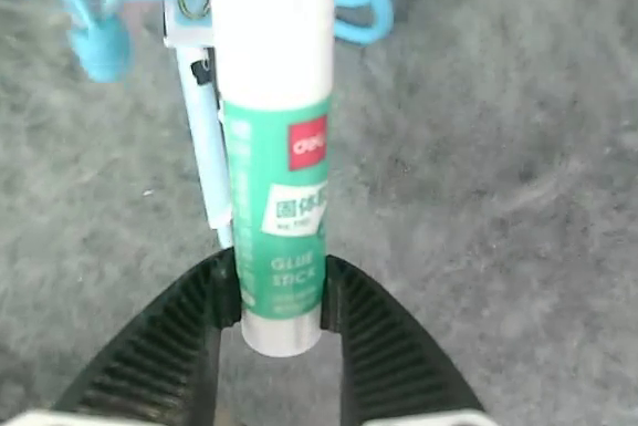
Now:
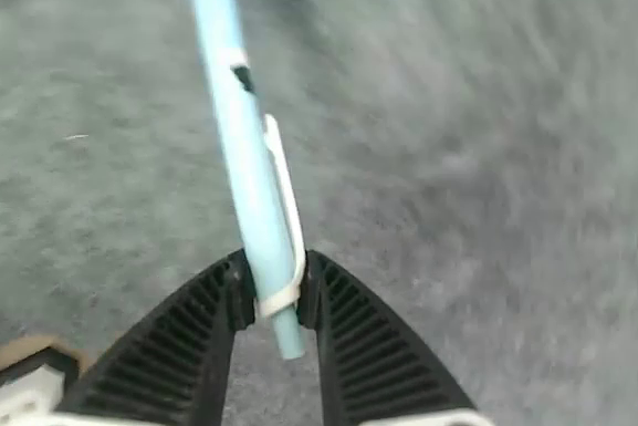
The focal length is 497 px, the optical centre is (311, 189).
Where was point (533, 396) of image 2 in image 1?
[614, 415]
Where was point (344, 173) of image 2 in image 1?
[409, 209]
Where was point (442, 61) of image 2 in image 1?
[513, 88]
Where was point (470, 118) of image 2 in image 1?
[545, 146]
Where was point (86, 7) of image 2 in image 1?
[149, 70]
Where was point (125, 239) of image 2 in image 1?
hidden
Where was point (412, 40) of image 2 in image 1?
[480, 69]
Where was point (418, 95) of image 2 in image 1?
[487, 126]
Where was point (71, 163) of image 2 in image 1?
[147, 215]
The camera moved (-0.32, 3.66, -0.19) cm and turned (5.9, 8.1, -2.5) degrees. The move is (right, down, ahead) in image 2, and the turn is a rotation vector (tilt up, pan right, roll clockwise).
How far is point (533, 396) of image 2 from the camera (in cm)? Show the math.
Match in image 1: (614, 415)
Lens distortion: small
With the camera's turn undone = (614, 415) rotated by (-5.9, -8.1, 2.5) degrees = (527, 472)
Parallax in y = 472 - 396 = 76 px
Pixels from centre = 472 - 189 = 283 px
Depth = (focal length · move down - pixels from centre · move ahead) / parallax = (497 · 3.66 - 283 · (-0.19)) / 76 = (1819.02 - (-53.77)) / 76 = 1872.79 / 76 = 24.6 cm
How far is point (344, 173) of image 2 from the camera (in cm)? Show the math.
Match in image 1: (409, 209)
Lens distortion: small
With the camera's turn undone = (409, 209) rotated by (-5.9, -8.1, 2.5) degrees = (336, 263)
Parallax in y = 263 - 173 = 90 px
Pixels from centre = 263 - 189 = 74 px
Depth = (focal length · move down - pixels from centre · move ahead) / parallax = (497 · 3.66 - 74 · (-0.19)) / 90 = (1819.02 - (-14.06)) / 90 = 1833.08 / 90 = 20.4 cm
